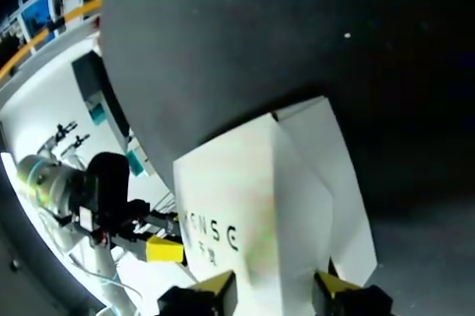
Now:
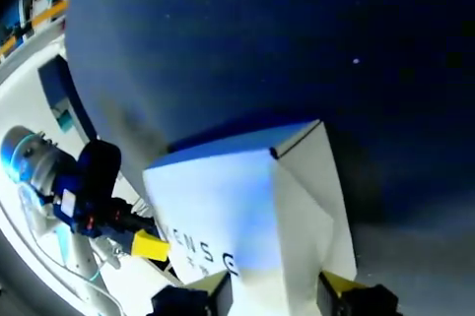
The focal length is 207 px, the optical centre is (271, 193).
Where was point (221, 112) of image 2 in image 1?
[242, 104]
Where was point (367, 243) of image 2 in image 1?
[375, 234]
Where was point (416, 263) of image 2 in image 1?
[424, 258]
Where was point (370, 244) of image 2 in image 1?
[378, 235]
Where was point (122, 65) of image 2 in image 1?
[156, 62]
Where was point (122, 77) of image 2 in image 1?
[156, 73]
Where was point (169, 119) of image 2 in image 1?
[198, 112]
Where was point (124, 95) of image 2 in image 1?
[157, 90]
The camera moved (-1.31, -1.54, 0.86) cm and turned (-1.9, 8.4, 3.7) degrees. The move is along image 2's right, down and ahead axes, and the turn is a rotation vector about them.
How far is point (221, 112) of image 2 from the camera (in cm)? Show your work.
Same point in image 1: (242, 104)
Lens distortion: too large to triangulate
Depth: about 12.7 cm
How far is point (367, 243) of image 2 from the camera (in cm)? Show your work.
Same point in image 1: (375, 234)
Lens distortion: too large to triangulate
Depth: about 13.4 cm
